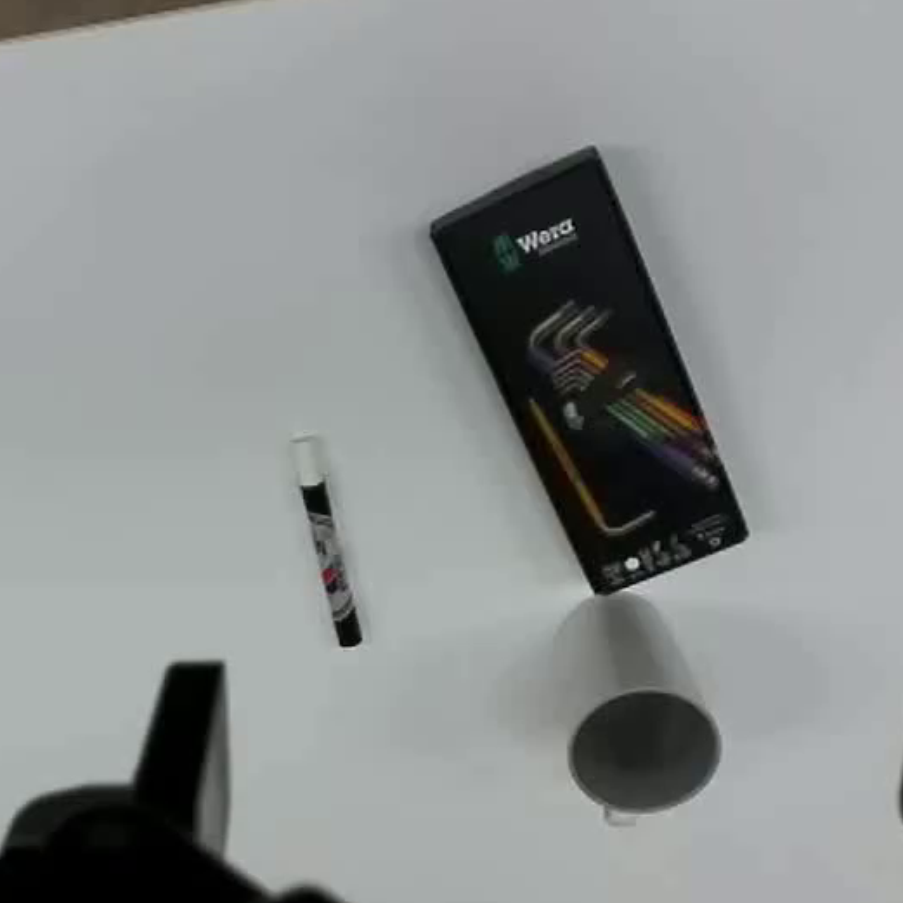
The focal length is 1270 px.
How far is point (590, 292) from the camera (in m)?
0.69
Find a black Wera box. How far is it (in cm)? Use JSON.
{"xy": [534, 245], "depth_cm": 68.4}
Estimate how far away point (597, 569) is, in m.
0.77
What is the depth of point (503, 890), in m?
0.93
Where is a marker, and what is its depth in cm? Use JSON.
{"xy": [304, 444], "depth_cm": 78.0}
